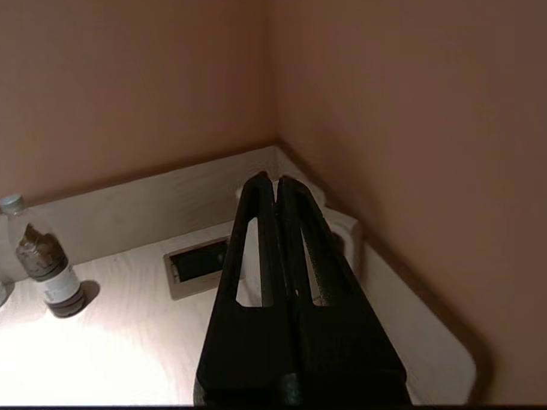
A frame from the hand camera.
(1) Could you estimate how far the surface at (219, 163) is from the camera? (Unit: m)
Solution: The surface at (219, 163) sits about 0.752 meters away.
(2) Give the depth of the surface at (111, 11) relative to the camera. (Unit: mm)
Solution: The depth is 564 millimeters.
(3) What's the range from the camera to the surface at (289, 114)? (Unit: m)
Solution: About 0.689 meters from the camera.
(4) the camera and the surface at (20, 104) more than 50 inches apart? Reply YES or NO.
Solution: NO
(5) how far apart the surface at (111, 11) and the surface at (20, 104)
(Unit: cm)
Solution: My estimate is 20.8 centimeters.
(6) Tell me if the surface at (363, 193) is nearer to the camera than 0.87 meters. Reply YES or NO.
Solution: YES
